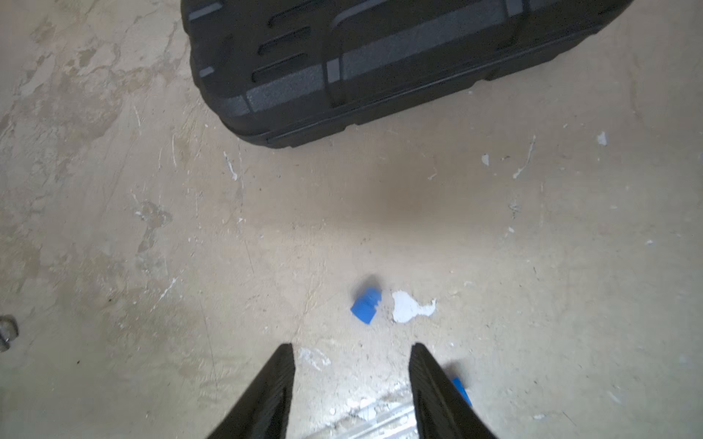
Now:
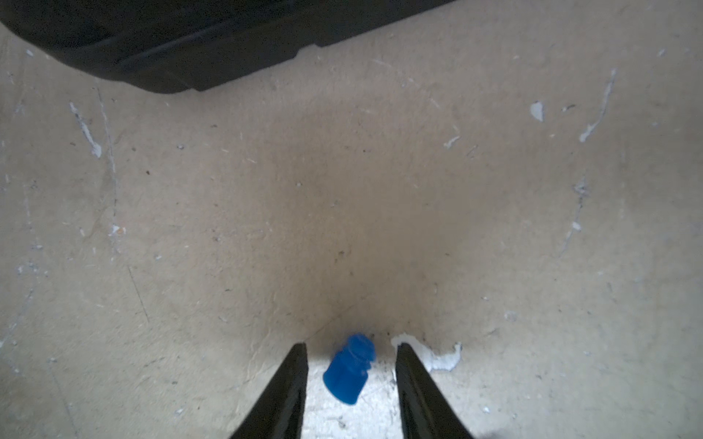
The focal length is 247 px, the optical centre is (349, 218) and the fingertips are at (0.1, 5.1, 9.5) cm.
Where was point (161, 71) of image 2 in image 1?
[282, 142]
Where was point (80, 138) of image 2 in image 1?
[226, 170]
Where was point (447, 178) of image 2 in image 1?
[429, 198]
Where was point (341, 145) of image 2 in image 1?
[366, 177]
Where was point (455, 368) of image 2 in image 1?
[432, 315]
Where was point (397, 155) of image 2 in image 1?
[399, 183]
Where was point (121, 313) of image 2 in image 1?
[239, 267]
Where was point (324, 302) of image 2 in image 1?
[353, 268]
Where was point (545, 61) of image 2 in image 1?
[491, 131]
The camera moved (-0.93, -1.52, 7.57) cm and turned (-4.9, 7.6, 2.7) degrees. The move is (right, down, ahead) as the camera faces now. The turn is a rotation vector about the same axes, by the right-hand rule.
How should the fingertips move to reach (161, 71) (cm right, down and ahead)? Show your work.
In image 1: (282, 142)
Lens distortion: small
Corrected for the turn = (282, 142) rotated by (4.9, -7.6, -2.7) degrees = (238, 118)
Disparity in x = 238 - 161 = 77 px
Pixels from centre = 238 - 349 = -111 px
Depth = (focal length * move right - pixels from centre * move ahead) / disparity = (247 * (-0.93) - (-111) * 7.57) / 77 = (-229.71 - (-840.27)) / 77 = 610.56 / 77 = 7.9 cm
Right of the camera: about -6.1 cm
Down from the camera: about -4.4 cm
From the fingertips = (right, down, depth) - fingertips = (-6.1, -4.4, 7.9) - (0.1, 5.1, 9.5) = (-6.2, -9.5, -1.6) cm
Between the fingers? no
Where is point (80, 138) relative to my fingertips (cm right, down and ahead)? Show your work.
In image 1: (226, 170)
Lens distortion: small
Corrected for the turn = (226, 170) rotated by (4.9, -7.6, -2.7) degrees = (176, 150)
Disparity in x = 176 - 80 = 96 px
Pixels from centre = 176 - 349 = -173 px
Depth = (focal length * move right - pixels from centre * move ahead) / disparity = (247 * (-0.93) - (-173) * 7.57) / 96 = (-229.71 - (-1309.61)) / 96 = 1079.9 / 96 = 11.2 cm
Right of the camera: about -12.3 cm
Down from the camera: about -3.4 cm
From the fingertips = (right, down, depth) - fingertips = (-12.3, -3.4, 11.2) - (0.1, 5.1, 9.5) = (-12.4, -8.5, 1.7) cm
Between the fingers? no
